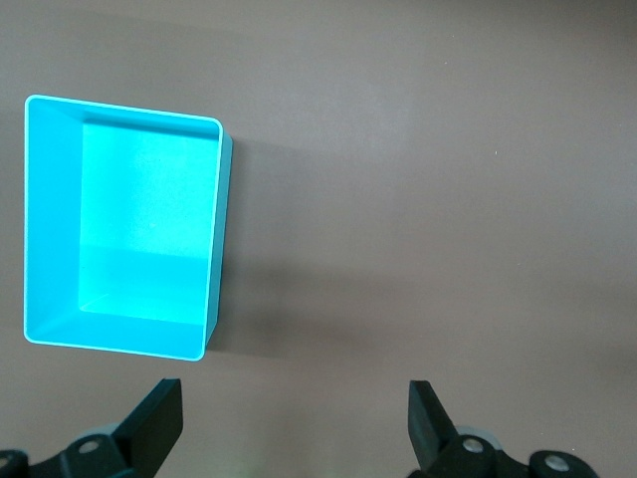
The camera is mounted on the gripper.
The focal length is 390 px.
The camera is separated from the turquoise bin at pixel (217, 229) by 51.3 centimeters.
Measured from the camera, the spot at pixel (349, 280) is 60.0 centimeters away.
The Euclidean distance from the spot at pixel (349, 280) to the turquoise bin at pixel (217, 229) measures 21.6 centimeters.
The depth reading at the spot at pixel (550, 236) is 59.3 centimeters.
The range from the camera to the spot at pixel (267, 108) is 55.5 centimeters.
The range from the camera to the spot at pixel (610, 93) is 55.7 centimeters.
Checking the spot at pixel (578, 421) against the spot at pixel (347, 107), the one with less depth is the spot at pixel (347, 107).
